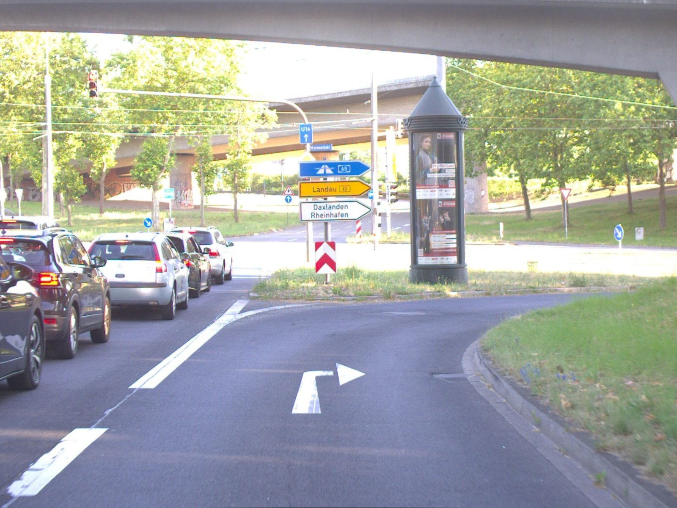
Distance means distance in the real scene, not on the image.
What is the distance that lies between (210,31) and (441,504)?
78.5ft

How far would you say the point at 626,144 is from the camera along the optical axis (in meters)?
79.0

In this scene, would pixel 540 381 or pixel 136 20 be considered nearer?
pixel 540 381

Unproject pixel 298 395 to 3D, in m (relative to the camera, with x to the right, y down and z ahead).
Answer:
(-0.37, 1.28, 13.17)

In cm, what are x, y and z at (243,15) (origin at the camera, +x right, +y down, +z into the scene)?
(-198, -495, 3031)

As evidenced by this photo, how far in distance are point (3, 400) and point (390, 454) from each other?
169 inches

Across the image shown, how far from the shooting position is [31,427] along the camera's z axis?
10.7 m

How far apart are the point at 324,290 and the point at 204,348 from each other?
12832 mm

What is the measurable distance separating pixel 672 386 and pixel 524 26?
17688 mm

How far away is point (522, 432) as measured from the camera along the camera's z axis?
10728 mm

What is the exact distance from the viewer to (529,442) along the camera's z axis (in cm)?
1030

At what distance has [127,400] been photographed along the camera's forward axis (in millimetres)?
12449

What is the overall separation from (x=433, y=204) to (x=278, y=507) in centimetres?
3018

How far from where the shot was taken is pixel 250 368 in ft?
50.9

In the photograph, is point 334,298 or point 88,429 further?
point 334,298

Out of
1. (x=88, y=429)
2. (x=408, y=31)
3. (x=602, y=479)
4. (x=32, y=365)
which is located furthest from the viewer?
(x=408, y=31)

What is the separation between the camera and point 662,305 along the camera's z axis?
21.7 metres

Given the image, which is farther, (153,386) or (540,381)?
(153,386)

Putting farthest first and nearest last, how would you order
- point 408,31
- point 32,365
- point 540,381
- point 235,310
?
point 408,31, point 235,310, point 32,365, point 540,381

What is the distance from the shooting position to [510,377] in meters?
13.6

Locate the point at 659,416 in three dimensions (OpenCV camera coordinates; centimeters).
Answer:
(222, 112, 1006)

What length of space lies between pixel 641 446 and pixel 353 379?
6179 millimetres

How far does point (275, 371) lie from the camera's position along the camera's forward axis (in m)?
15.4
